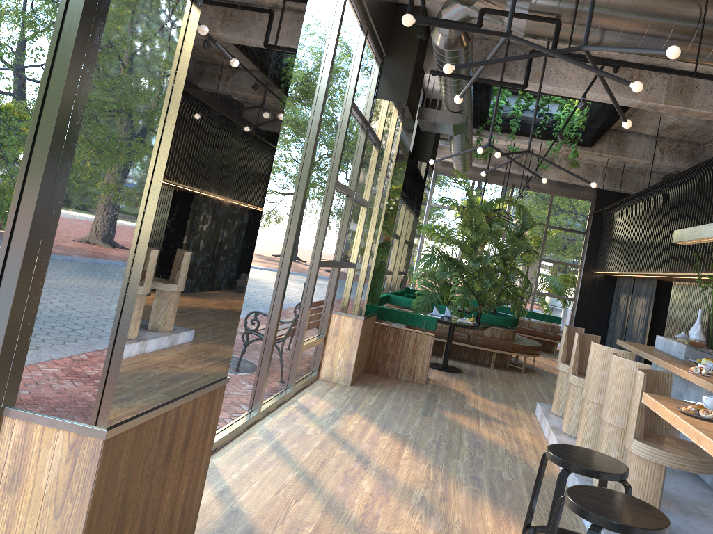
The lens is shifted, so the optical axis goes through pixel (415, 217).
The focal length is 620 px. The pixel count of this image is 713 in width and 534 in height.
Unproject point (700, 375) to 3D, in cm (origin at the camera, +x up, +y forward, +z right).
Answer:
(-128, 499, 230)

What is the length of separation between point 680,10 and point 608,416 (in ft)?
10.3

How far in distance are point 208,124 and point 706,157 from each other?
10.2m

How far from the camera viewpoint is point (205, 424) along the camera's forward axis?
9.51 feet

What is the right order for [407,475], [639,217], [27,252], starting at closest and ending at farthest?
[27,252]
[407,475]
[639,217]

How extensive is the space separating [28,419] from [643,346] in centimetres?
644

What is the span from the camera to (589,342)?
638cm

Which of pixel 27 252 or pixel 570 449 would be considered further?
pixel 570 449

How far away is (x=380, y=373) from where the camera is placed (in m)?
7.90

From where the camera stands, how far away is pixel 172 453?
2593mm

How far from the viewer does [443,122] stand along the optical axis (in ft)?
26.4

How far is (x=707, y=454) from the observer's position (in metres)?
3.72

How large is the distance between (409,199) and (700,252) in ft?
16.2

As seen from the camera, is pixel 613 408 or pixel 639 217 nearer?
pixel 613 408

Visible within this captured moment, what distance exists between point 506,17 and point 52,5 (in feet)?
12.2

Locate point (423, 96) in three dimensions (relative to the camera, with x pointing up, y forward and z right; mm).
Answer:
(2129, 10831, 141)

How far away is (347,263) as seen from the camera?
7044 mm

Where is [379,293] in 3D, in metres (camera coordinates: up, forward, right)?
(-0.97, 7.90, -0.45)

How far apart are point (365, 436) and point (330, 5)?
3574 mm

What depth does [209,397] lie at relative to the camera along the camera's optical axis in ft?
9.44

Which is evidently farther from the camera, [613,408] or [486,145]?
[486,145]

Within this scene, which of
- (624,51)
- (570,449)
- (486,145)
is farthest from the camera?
(486,145)

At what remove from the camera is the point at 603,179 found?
1413 cm
